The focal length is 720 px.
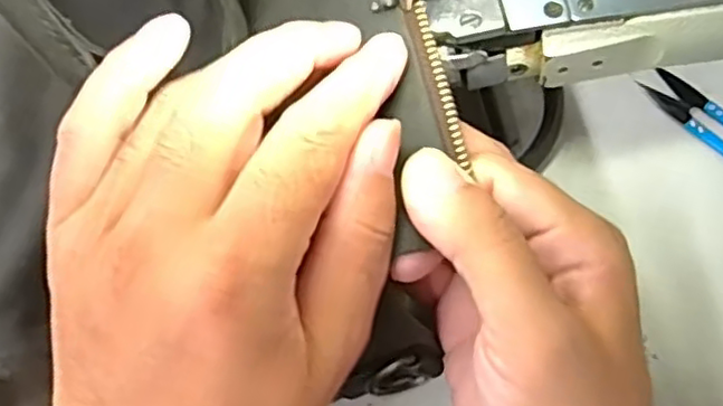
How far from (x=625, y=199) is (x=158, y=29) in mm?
230

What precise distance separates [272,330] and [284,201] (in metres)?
0.032

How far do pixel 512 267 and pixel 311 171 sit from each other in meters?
0.060

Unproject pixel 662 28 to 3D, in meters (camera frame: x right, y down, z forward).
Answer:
(0.103, -0.060, 0.231)

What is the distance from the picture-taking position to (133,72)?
0.214 meters

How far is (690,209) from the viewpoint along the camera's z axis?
1.084 ft

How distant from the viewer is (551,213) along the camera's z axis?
0.714 ft

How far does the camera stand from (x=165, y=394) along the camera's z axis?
18.7 centimetres

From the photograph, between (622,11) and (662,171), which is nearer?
(622,11)

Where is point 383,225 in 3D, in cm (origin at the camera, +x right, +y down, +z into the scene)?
(0.7, 0.6, 20.5)

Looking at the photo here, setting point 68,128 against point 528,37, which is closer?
point 68,128

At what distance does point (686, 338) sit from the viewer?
0.312 meters

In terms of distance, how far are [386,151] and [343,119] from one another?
0.016 metres

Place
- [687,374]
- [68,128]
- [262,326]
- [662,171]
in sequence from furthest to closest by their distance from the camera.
1. [662,171]
2. [687,374]
3. [68,128]
4. [262,326]

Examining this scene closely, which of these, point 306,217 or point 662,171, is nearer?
point 306,217

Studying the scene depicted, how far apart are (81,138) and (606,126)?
24.8 centimetres

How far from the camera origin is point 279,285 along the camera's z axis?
0.188 metres

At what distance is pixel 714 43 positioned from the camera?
0.236 meters

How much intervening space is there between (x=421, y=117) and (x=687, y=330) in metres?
0.179

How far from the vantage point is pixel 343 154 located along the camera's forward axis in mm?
200

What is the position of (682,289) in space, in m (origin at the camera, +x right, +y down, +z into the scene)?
(0.151, 0.041, 0.319)

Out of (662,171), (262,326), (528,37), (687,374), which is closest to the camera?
(262,326)

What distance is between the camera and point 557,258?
0.709ft
